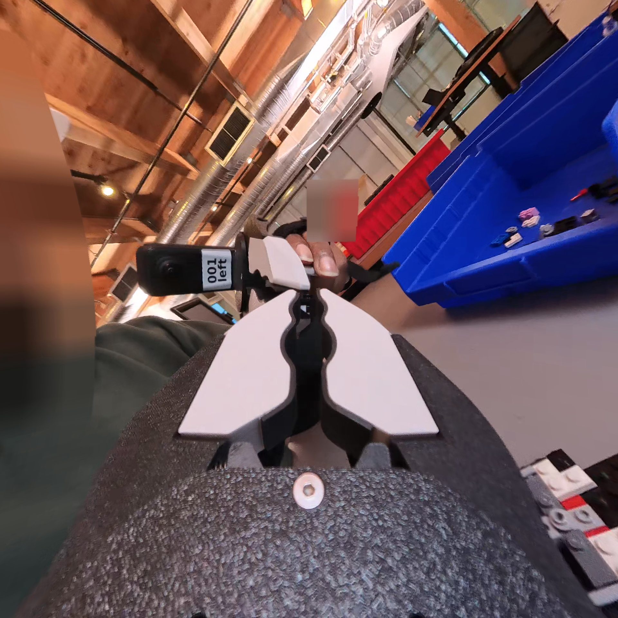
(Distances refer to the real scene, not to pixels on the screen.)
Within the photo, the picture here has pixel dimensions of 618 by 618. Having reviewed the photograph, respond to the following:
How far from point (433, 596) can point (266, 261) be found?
0.490 feet

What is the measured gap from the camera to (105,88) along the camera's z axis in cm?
247.6

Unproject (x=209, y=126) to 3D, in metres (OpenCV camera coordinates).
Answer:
(-1.472, -2.698, 3.842)

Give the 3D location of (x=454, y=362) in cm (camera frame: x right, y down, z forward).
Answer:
(13.7, 5.1, 24.5)

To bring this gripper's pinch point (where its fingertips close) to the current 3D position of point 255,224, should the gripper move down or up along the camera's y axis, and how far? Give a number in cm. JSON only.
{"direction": "up", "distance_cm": 5.3}

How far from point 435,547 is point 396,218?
854 millimetres

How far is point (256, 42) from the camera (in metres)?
3.330

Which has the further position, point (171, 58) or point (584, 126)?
point (171, 58)

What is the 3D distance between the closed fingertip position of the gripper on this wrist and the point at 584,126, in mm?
442

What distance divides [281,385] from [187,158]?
15.799ft

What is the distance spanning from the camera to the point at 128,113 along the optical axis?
281.2 centimetres

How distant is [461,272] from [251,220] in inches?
7.89

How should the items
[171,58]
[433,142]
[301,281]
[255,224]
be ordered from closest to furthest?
[301,281] < [255,224] < [433,142] < [171,58]

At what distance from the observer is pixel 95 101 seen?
249.1 centimetres

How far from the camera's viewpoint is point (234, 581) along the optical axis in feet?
0.129

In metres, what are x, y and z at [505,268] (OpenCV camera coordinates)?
(0.161, -0.033, 0.213)

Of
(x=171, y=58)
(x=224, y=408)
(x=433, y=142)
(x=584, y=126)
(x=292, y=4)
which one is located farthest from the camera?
(x=292, y=4)

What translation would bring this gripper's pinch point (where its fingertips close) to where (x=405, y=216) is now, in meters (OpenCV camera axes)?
(0.283, -0.265, 0.619)

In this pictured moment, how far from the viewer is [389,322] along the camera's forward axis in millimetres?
436

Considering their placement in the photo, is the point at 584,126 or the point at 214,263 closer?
the point at 214,263

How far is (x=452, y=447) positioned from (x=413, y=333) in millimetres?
305

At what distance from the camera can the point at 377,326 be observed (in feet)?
0.325

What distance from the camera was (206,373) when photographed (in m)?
0.080

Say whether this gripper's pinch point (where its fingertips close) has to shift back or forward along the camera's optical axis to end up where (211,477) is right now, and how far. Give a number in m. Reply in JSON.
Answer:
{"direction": "back", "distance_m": 0.093}

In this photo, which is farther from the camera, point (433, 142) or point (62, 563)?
point (433, 142)

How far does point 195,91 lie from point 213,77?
0.994 metres

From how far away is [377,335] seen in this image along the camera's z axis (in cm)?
9.5
